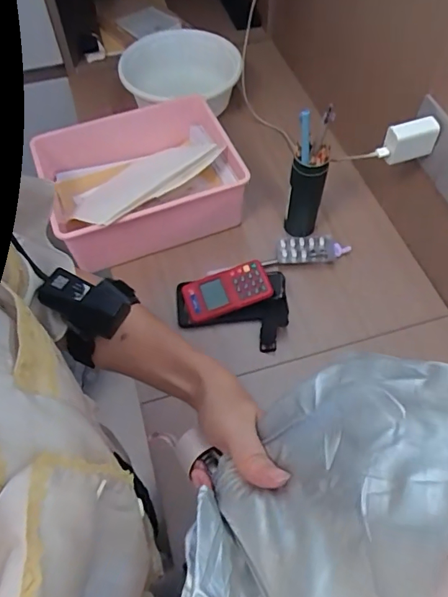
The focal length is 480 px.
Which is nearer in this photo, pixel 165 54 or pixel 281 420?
pixel 281 420

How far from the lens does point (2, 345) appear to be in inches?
10.65

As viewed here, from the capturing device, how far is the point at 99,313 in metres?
0.375

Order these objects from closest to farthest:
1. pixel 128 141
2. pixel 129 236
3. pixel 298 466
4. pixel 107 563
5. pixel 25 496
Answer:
pixel 25 496 → pixel 298 466 → pixel 107 563 → pixel 129 236 → pixel 128 141

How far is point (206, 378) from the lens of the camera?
1.208ft

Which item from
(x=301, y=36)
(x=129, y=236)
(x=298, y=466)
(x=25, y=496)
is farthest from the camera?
(x=301, y=36)

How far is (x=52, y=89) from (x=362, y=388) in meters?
1.029

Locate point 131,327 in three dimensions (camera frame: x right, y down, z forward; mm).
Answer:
(-80, 25, 409)

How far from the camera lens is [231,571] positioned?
0.926ft

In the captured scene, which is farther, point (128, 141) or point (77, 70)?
point (77, 70)

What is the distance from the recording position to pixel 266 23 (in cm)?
104.4

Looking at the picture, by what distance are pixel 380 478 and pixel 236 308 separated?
479 millimetres

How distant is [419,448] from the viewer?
0.248 meters

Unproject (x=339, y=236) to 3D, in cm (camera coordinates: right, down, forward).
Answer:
(19.3, -10.4, 79.5)

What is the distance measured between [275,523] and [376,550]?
0.236ft

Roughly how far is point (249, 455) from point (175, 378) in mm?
102

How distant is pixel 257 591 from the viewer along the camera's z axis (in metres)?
0.273

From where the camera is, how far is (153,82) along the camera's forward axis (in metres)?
1.061

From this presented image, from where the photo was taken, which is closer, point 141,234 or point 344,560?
point 344,560

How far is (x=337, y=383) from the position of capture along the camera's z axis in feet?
0.989

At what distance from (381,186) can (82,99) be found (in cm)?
67.2

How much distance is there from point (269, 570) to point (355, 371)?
0.125 meters

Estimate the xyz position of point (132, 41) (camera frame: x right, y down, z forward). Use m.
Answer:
(-0.208, -0.584, 1.078)
